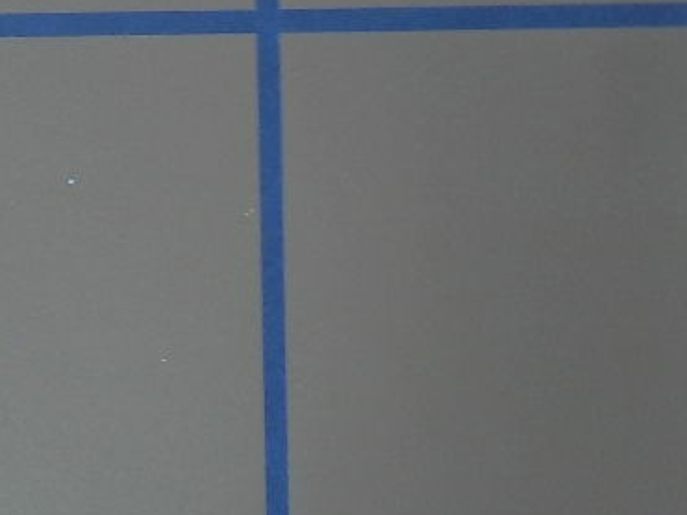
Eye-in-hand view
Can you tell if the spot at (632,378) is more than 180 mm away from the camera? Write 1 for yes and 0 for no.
1
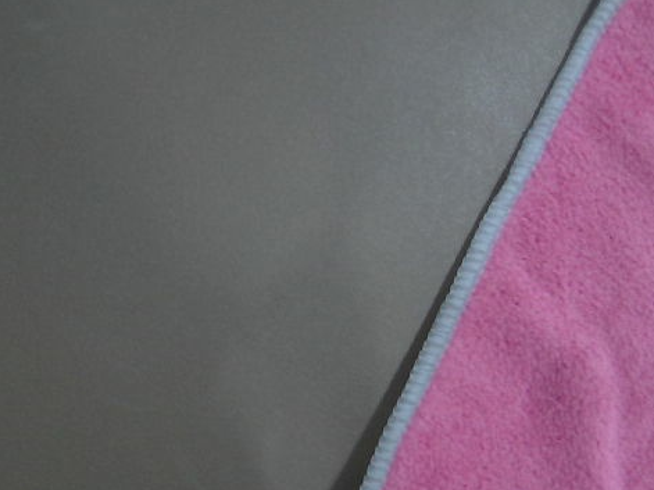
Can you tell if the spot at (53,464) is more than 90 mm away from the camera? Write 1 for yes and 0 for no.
1
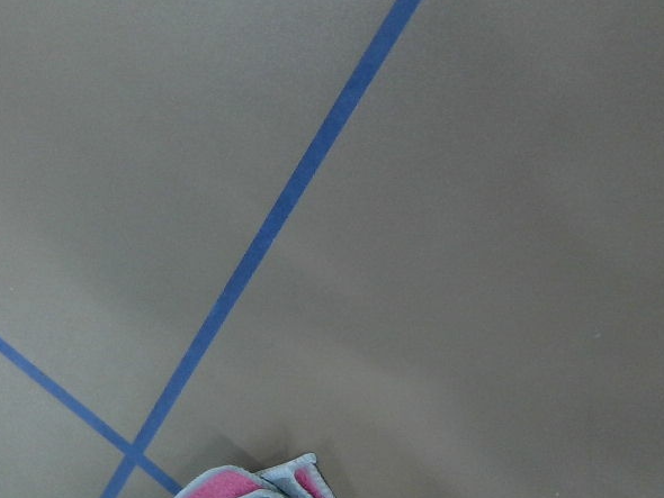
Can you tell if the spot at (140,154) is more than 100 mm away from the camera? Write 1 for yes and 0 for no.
1
